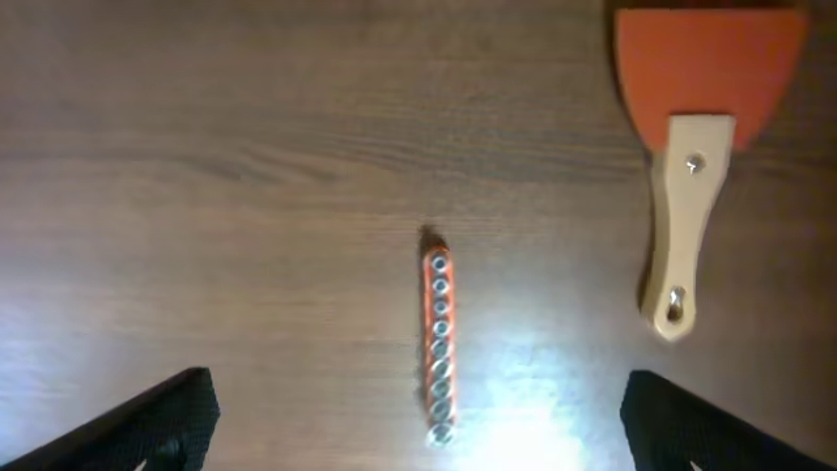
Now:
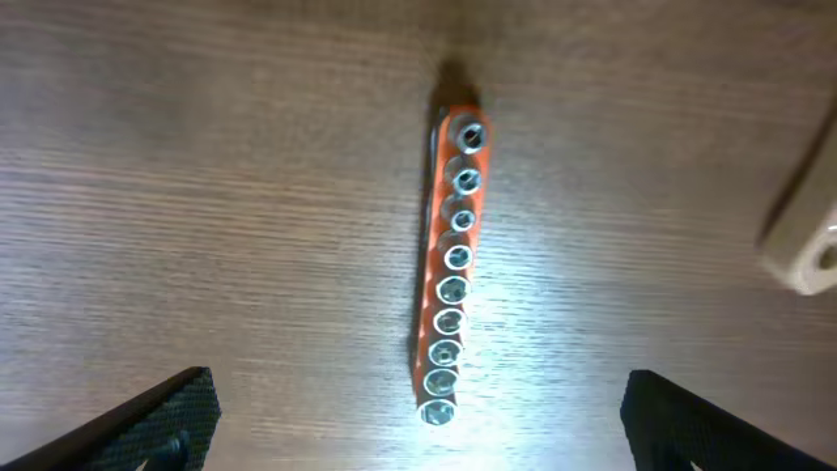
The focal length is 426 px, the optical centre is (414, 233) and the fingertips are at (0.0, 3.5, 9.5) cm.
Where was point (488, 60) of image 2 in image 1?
[448, 222]
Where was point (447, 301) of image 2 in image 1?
[439, 356]
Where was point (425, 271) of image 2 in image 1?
[426, 339]
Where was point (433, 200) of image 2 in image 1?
[426, 297]
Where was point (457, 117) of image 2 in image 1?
[432, 252]
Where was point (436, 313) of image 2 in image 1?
[432, 364]
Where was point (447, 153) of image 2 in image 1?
[430, 272]
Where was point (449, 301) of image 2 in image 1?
[440, 355]
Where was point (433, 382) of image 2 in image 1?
[437, 412]
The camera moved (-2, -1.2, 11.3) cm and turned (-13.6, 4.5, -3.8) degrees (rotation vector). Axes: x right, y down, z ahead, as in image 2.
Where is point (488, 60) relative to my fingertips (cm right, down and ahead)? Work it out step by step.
Match in image 1: (448, 222)
Lens distortion: small
With the camera's turn undone = (448, 222) rotated by (13.6, -4.5, 3.8) degrees = (419, 120)
Disparity in x = 419 - 488 = -69 px
Pixels from centre = 419 - 414 = 5 px
Depth = (focal length * move right - pixels from centre * move ahead) / disparity = (426 * (-2) - 5 * 11.3) / (-69) = (-852 - 56.5) / (-69) = -908.5 / (-69) = 13.2 cm
Right of the camera = (x - centre x) * depth / focal length = (488 - 414) * 13.2 / 426 = 2.3 cm
Down from the camera = (y - centre y) * depth / focal length = (60 - 233) * 13.2 / 426 = -5.4 cm
Offset = (right, down, depth) - fingertips = (2.3, -5.4, 13.2) - (0.0, 3.5, 9.5) = (2.3, -8.9, 3.7) cm
Is that point where the fingertips would close? no
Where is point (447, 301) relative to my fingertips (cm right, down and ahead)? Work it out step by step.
Match in image 1: (439, 356)
Lens distortion: small
With the camera's turn undone = (439, 356) rotated by (13.6, -4.5, 3.8) degrees = (400, 252)
Disparity in y = 252 - 301 = -49 px
Pixels from centre = 252 - 233 = 19 px
Depth = (focal length * move down - pixels from centre * move ahead) / disparity = (426 * (-1.2) - 19 * 11.3) / (-49) = (-511.2 - 214.7) / (-49) = -725.9 / (-49) = 14.8 cm
Right of the camera = (x - centre x) * depth / focal length = (447 - 414) * 14.8 / 426 = 1.1 cm
Down from the camera = (y - centre y) * depth / focal length = (301 - 233) * 14.8 / 426 = 2.4 cm
Offset = (right, down, depth) - fingertips = (1.1, 2.4, 14.8) - (0.0, 3.5, 9.5) = (1.1, -1.1, 5.3) cm
Is that point where the fingertips would close? no
